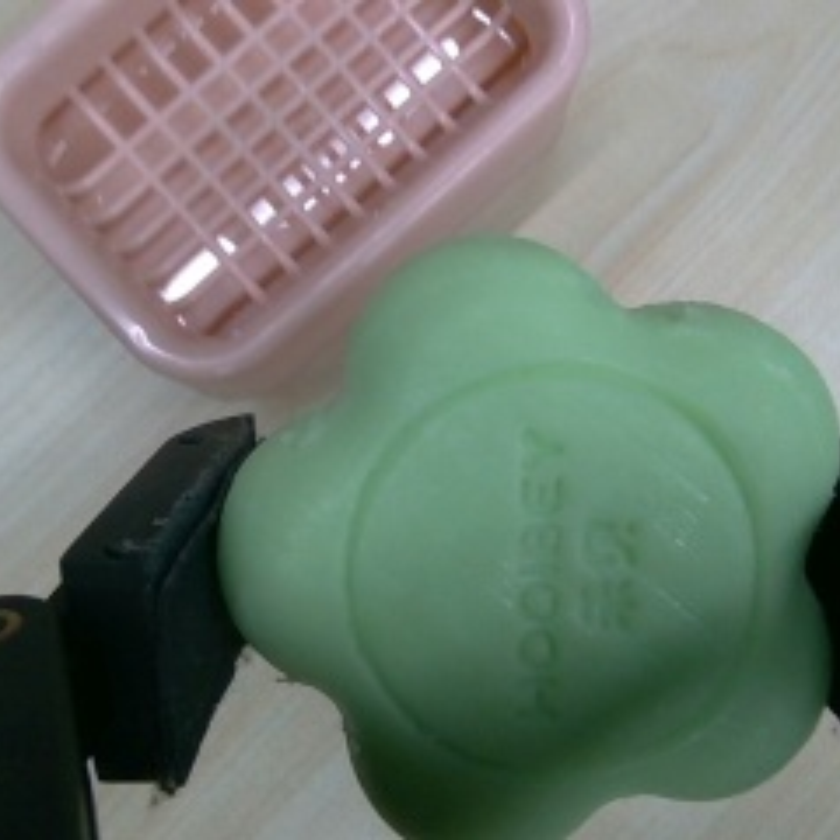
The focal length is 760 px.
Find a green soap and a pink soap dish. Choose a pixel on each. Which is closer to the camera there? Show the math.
Green soap: at (516, 533), depth ≈ 7.1 cm
Pink soap dish: at (229, 148), depth ≈ 17.3 cm
Depths: 7.1 < 17.3
Closer to the camera: green soap
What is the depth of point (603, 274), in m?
0.192
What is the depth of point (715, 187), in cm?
19.4
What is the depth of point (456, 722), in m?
0.074
